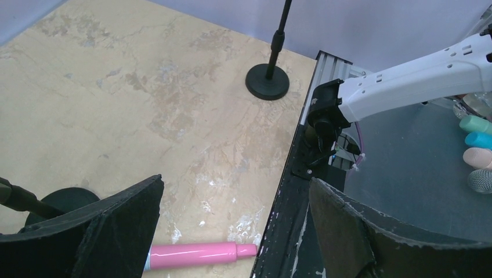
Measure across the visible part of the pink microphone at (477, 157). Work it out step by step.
Actual size ≈ 4.6 cm
Edges: (477, 168), (478, 148)
Apparent size = √((478 − 477)² + (168 − 148)²) = 20 px
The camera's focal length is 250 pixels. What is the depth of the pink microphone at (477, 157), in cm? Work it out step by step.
Depth = focal length × actual size ÷ apparent size = 250 × 4.6 ÷ 20 = 57.5 cm
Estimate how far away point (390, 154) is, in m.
0.56
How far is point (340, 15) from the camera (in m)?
0.62
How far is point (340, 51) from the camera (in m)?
0.69
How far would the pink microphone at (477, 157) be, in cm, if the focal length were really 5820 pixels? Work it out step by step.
Depth = focal length × actual size ÷ apparent size = 5820 × 4.6 ÷ 20 = 1338.6 cm
